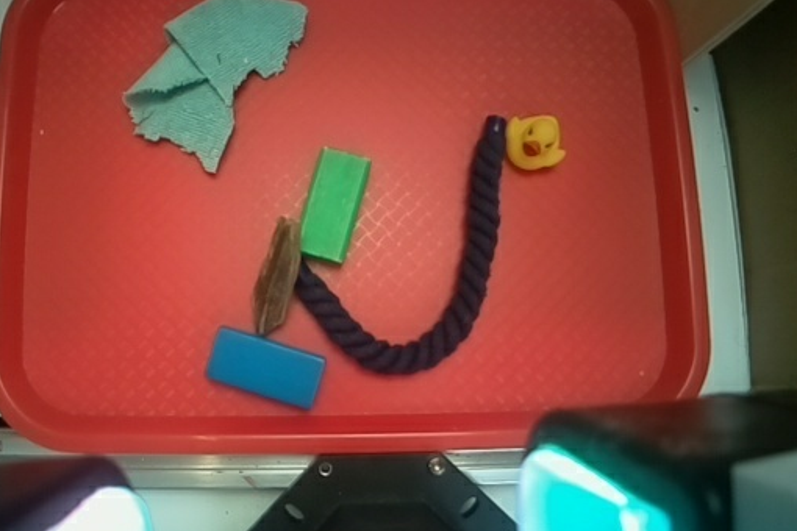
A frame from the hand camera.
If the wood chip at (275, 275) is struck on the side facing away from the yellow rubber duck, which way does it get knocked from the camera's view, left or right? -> right
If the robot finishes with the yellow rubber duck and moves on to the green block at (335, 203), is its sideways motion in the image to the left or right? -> left
